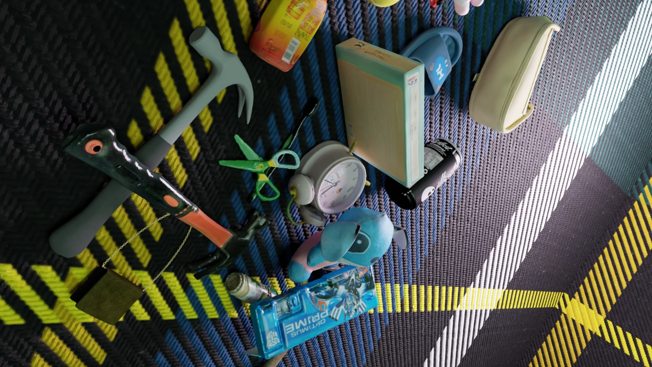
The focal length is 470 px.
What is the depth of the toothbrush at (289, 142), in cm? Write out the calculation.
Opposite edges: (316, 98), (250, 202)
Actual size across the view: about 18.5 cm
Apparent size = sqrt((316 - 250)^2 + (202 - 98)^2) = 123 px
Depth = focal length * actual size / apparent size = 470 * 18.5 / 123 = 70.7 cm
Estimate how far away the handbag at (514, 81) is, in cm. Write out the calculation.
Opposite edges: (532, 16), (494, 130)
Actual size across the view: about 24.7 cm
Apparent size = sqrt((532 - 494)^2 + (130 - 16)^2) = 120 px
Depth = focal length * actual size / apparent size = 470 * 24.7 / 120 = 96.7 cm
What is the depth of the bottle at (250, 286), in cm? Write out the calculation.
Opposite edges: (228, 274), (270, 297)
Actual size across the view: about 7.9 cm
Apparent size = sqrt((270 - 228)^2 + (297 - 274)^2) = 48 px
Depth = focal length * actual size / apparent size = 470 * 7.9 / 48 = 77.4 cm
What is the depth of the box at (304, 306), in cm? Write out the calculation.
Opposite edges: (247, 352), (377, 299)
Actual size across the view: about 25.3 cm
Apparent size = sqrt((377 - 247)^2 + (352 - 299)^2) = 140 px
Depth = focal length * actual size / apparent size = 470 * 25.3 / 140 = 84.9 cm
